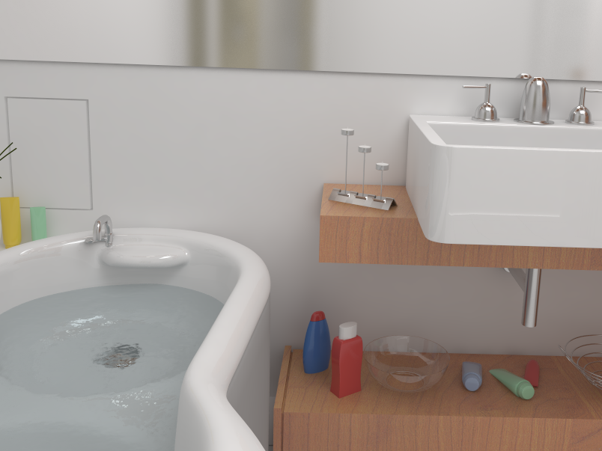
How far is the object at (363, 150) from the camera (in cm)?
176.0
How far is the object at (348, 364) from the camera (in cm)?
184.1
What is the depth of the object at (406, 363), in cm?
190.5
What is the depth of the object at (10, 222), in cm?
196.9
